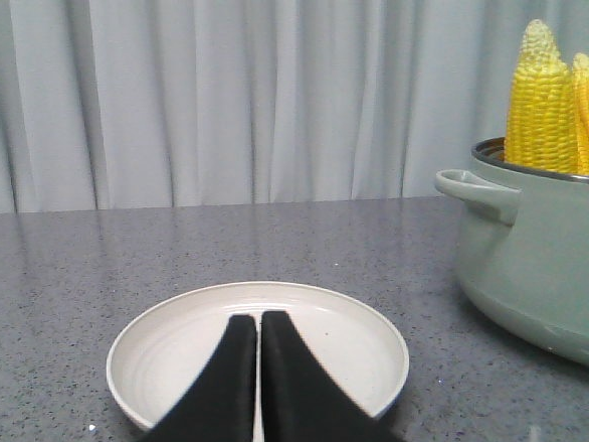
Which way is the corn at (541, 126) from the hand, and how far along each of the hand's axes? 20.2 cm right; 0.5 cm up; 24.4 cm forward
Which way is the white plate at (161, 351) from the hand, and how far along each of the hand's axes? 6.4 cm left; 14.7 cm down; 19.9 cm forward
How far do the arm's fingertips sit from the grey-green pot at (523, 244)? around 28.4 cm
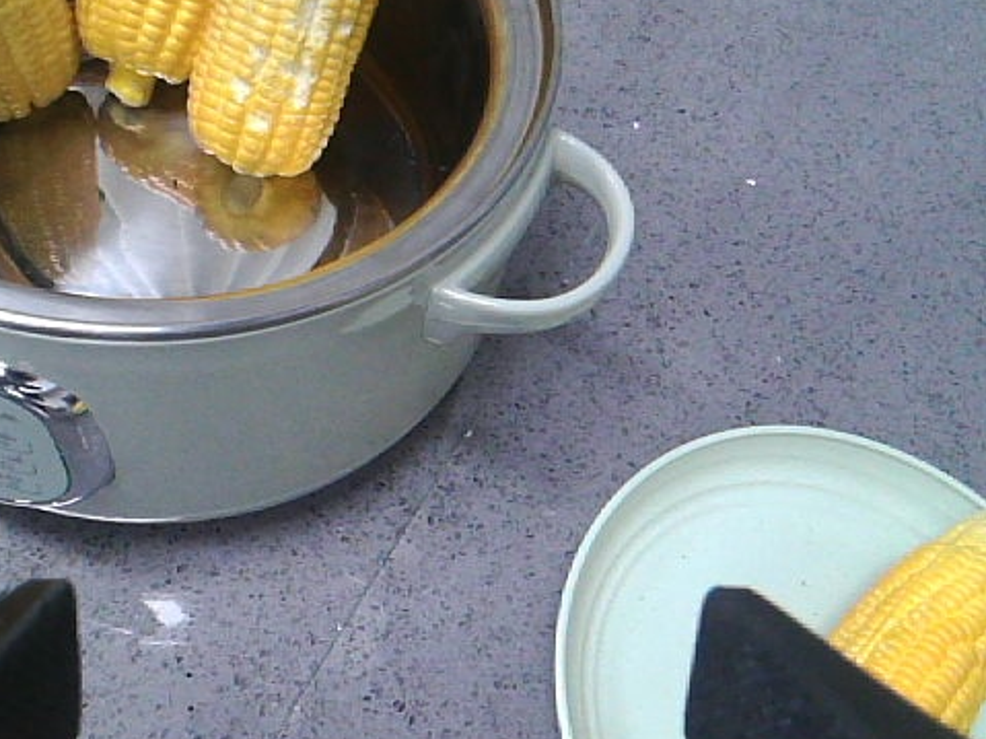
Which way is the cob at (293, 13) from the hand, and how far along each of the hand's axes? 2.8 cm left; 6.9 cm up; 23.0 cm forward
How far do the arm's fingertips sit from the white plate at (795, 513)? around 29.8 cm
